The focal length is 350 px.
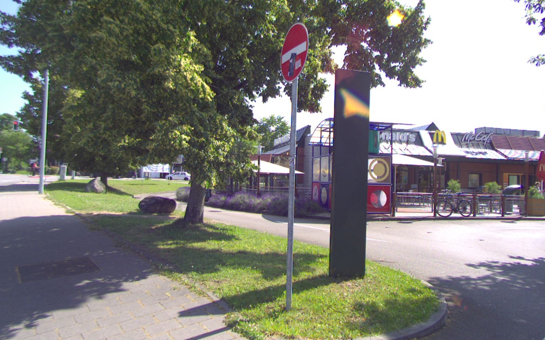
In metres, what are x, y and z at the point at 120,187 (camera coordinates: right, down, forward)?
(-12.32, 1.41, 28.85)

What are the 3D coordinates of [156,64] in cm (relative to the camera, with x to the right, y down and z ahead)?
(-135, -119, 411)

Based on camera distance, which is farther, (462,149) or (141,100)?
(462,149)

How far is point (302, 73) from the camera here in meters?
3.65

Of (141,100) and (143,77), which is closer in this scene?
(141,100)

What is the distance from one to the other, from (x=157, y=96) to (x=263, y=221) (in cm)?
870

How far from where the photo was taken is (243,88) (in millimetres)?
8528

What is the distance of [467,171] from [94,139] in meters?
29.7

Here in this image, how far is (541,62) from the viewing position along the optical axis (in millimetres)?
9260

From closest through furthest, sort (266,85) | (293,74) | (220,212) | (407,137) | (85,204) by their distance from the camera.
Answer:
(293,74)
(266,85)
(85,204)
(220,212)
(407,137)

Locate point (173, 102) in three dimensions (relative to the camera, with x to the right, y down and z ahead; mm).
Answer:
(-1272, -836, 4547)

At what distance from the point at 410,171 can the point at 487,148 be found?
6742mm

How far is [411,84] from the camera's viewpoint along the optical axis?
25.3 feet

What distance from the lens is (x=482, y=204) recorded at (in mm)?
17011

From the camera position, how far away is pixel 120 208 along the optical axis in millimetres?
11653

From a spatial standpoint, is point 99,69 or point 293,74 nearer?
point 293,74

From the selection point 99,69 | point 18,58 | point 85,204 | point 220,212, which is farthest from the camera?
point 220,212

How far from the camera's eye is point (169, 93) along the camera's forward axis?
4.50m

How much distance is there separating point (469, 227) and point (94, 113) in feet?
41.3

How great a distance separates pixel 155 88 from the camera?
439 cm

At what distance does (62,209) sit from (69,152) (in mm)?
12396

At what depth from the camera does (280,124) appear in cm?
4542

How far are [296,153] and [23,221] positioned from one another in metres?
7.96
